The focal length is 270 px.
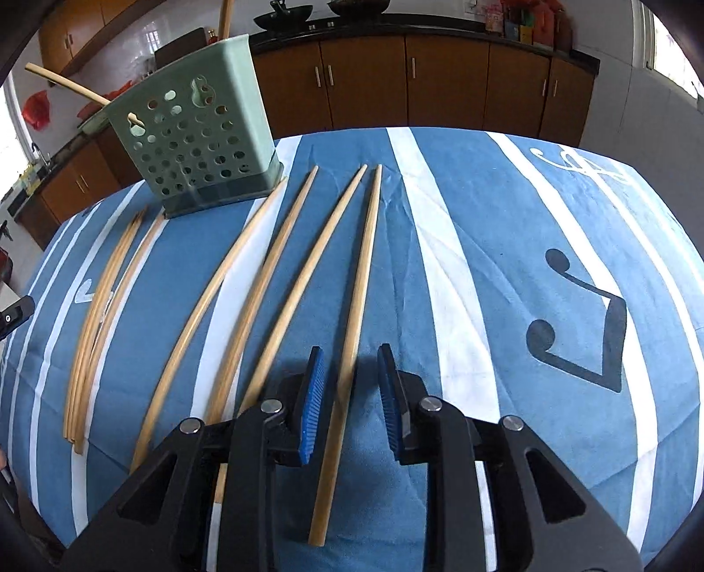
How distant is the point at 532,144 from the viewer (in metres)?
0.264

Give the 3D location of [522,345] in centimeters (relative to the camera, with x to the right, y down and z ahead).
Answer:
(9.3, 3.2, 12.4)

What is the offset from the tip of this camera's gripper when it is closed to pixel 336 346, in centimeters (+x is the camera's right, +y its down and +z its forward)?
(-0.9, -0.5, 0.8)

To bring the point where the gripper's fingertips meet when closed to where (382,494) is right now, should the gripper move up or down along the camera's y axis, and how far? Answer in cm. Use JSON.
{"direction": "down", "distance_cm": 5.4}

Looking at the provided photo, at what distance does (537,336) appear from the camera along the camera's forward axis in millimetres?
125

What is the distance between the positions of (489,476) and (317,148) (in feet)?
1.004

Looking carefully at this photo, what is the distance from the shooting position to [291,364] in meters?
0.133

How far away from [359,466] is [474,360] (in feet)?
0.249

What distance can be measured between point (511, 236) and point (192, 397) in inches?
9.21

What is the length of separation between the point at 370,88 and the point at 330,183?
1173 mm

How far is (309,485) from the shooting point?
97 mm

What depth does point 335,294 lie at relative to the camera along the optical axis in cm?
15.6

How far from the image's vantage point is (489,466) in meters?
0.060

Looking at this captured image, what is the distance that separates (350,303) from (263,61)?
4.362ft

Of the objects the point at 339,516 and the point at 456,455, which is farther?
the point at 339,516

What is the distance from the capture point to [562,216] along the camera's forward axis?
18.2 centimetres

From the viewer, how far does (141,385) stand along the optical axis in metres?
0.129

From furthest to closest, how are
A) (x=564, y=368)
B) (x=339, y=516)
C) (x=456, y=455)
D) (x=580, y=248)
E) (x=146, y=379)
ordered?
(x=580, y=248)
(x=146, y=379)
(x=564, y=368)
(x=339, y=516)
(x=456, y=455)

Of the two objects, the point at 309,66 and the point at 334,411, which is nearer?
the point at 334,411

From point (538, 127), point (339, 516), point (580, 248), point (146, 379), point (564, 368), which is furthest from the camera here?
point (538, 127)

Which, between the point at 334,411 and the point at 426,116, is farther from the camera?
the point at 426,116

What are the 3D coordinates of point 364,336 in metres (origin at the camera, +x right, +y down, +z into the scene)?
(0.006, 0.026, 0.139)

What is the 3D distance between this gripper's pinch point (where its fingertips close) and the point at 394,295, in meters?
0.045

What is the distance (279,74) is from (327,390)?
135.8 centimetres

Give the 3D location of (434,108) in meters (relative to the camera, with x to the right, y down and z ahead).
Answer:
(0.412, -0.887, 1.104)

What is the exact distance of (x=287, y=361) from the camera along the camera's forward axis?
0.442 ft

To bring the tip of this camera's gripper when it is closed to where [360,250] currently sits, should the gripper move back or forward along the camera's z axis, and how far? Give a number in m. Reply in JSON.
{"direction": "forward", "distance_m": 0.044}
